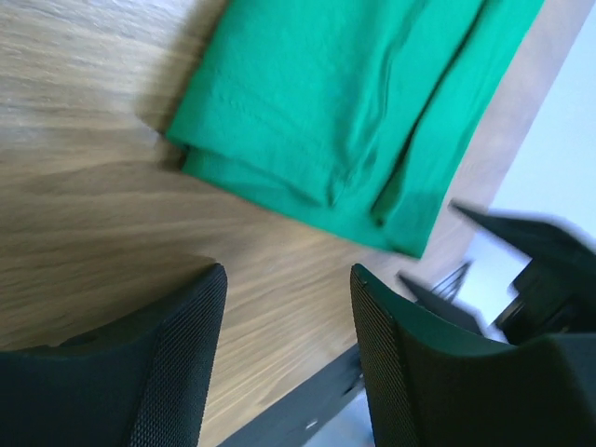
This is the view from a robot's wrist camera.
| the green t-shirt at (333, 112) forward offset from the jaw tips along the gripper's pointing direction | 43 mm. |
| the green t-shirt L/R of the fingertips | Right. |
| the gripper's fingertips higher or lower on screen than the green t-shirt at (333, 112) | Lower. |
